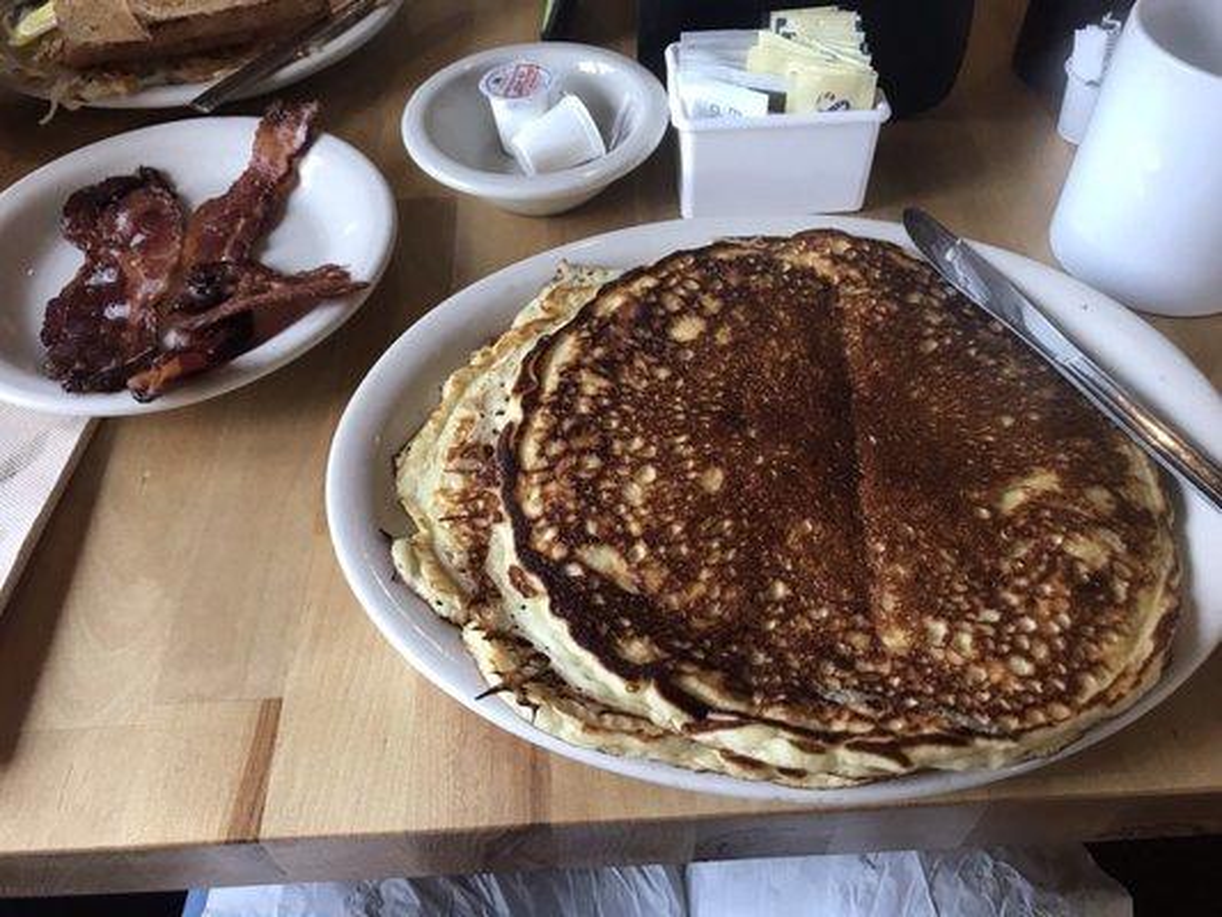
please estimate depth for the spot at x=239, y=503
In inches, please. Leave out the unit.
22.2
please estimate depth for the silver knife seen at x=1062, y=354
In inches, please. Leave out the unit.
21.4
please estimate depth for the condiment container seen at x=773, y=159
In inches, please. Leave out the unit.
24.3
